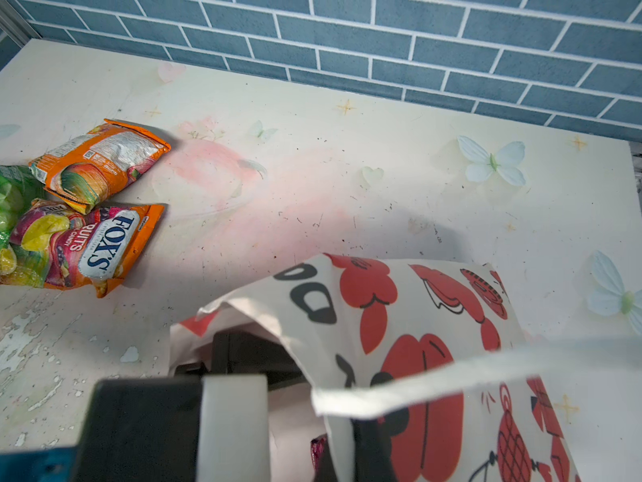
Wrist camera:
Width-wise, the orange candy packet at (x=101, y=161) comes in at 9.3 cm.
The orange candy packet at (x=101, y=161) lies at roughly 35.4 cm from the camera.
